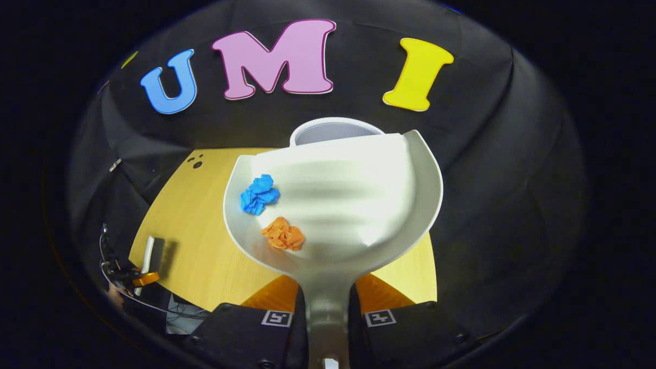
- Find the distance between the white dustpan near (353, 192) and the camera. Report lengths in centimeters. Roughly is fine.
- Its depth is about 17 cm.
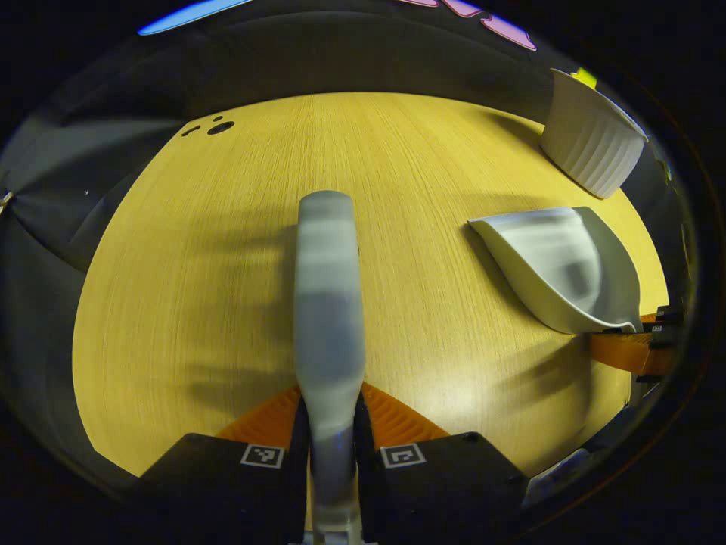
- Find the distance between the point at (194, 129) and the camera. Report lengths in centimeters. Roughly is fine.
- Its depth is about 37 cm.
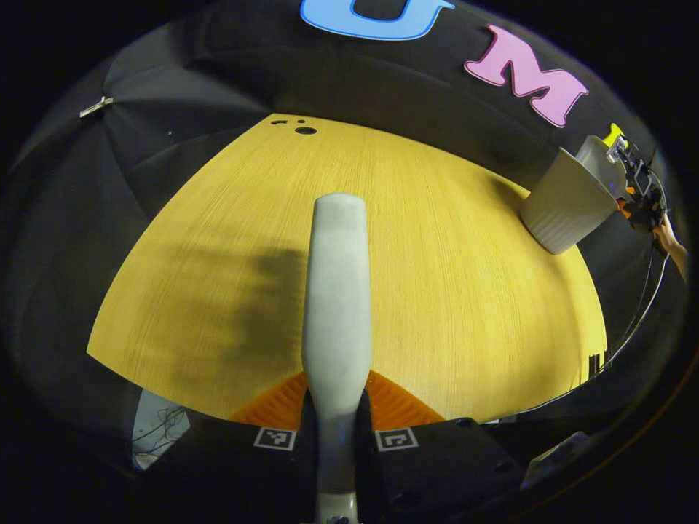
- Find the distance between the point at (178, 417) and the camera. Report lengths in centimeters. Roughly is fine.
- Its depth is about 45 cm.
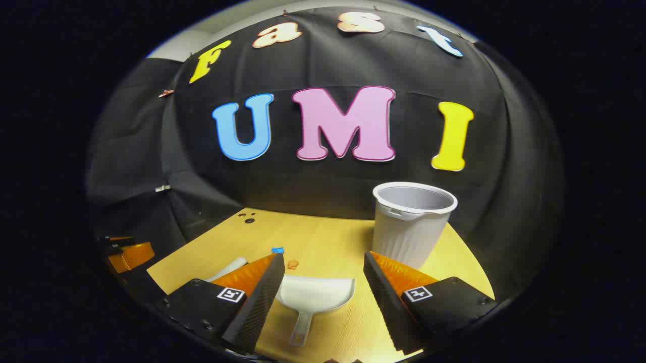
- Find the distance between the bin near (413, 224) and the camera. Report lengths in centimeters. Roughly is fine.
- Its depth is about 29 cm.
